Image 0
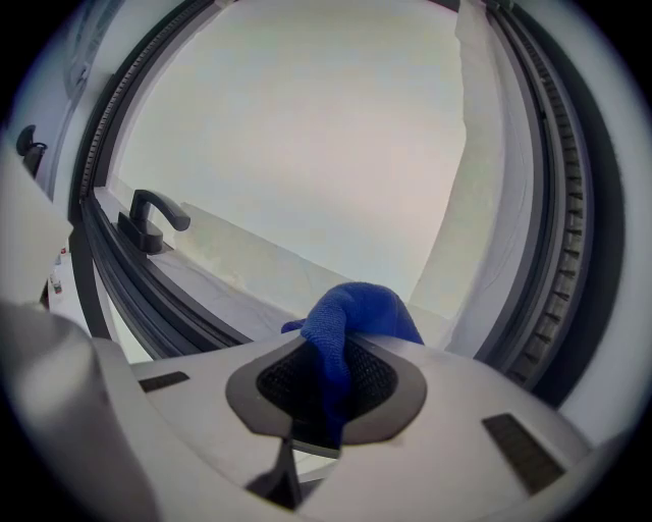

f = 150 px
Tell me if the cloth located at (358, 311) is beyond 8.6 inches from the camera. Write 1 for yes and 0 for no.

0

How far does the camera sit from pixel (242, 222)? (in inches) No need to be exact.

5

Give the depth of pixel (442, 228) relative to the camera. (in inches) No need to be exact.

4

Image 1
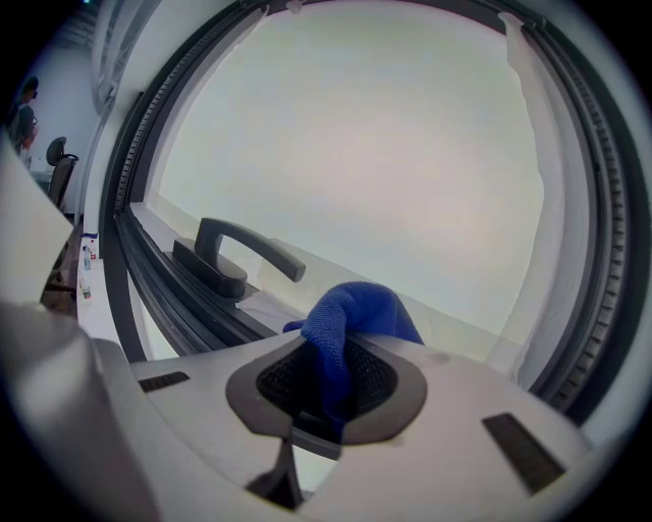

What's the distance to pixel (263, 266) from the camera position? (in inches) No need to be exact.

6

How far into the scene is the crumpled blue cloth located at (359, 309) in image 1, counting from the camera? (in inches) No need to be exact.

4

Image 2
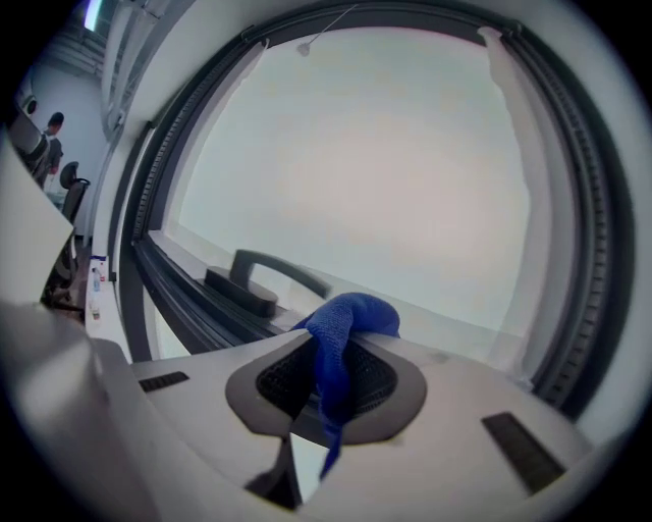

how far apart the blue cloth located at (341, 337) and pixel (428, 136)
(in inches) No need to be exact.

9

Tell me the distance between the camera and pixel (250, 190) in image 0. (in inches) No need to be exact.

5

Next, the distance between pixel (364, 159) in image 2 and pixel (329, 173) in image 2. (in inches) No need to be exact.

2

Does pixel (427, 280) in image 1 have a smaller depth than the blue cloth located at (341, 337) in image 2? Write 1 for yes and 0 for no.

0

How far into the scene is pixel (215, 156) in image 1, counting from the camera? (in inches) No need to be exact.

7

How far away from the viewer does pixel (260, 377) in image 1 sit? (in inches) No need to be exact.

2

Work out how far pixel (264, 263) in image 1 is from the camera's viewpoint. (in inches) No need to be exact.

6

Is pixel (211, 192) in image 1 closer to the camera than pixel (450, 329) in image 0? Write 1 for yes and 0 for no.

0

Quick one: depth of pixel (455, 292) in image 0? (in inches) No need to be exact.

4

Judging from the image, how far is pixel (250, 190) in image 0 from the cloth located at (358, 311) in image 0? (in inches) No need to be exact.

5

